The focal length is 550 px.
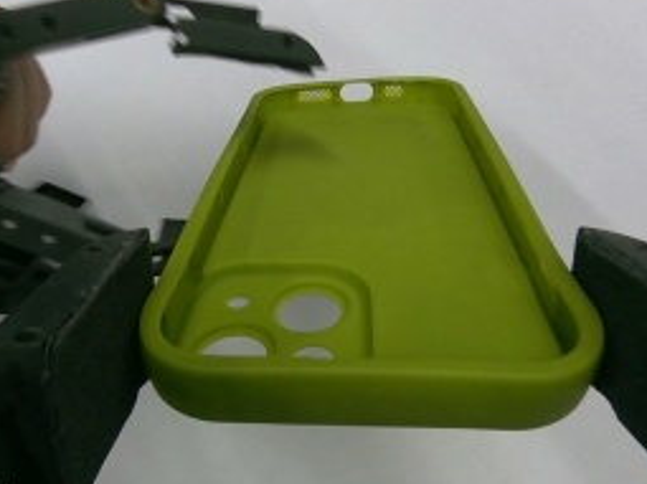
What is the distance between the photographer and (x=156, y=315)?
3.38 inches

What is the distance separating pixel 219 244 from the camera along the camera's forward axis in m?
0.126

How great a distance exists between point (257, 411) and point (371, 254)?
0.048 metres

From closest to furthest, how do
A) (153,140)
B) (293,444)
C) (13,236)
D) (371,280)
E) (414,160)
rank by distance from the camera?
(371,280) < (13,236) < (414,160) < (293,444) < (153,140)

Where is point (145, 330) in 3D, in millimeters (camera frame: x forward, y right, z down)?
(83, -27, 13)

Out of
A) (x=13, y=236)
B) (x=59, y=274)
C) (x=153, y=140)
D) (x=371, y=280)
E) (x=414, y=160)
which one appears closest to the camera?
(x=59, y=274)

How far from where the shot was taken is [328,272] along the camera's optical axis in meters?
0.109

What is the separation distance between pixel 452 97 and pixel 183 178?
133mm

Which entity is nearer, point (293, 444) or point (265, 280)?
point (265, 280)

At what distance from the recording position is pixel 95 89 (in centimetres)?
29.1

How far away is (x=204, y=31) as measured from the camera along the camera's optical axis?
0.453ft

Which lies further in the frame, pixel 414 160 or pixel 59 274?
pixel 414 160

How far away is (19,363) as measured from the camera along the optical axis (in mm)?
60

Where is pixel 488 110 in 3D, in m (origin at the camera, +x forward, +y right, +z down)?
(0.274, 0.082, -0.066)

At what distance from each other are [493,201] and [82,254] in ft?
0.334

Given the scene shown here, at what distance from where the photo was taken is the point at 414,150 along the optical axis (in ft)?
0.595

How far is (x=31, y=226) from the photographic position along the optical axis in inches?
5.61

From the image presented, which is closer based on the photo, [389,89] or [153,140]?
[389,89]

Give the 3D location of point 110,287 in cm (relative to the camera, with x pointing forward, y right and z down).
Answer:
(7.5, -2.9, 0.6)

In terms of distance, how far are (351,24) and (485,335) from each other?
0.250 meters

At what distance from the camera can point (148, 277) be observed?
9.0 cm

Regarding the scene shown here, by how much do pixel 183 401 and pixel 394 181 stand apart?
4.01 inches

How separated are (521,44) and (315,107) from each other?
13.6 centimetres
